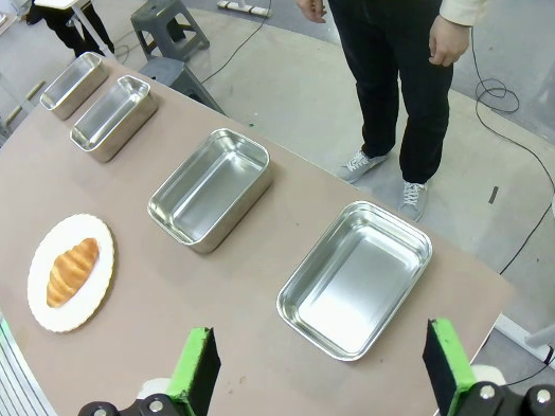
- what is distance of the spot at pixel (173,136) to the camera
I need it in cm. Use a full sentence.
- Relative to the camera, the spot at pixel (173,136) sits at a depth of 70.9 cm.
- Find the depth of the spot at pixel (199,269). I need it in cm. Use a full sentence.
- Along the camera's viewing axis, the spot at pixel (199,269) is 56.0 cm out.
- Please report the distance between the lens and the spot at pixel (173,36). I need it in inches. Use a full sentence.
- The distance between the lens and the spot at pixel (173,36) is 90.2 in.
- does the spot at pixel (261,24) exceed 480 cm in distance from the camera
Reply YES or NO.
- NO
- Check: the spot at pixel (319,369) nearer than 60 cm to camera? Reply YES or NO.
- YES
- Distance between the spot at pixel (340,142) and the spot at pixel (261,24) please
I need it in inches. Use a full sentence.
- The distance of the spot at pixel (340,142) from the spot at pixel (261,24) is about 46.0 in.
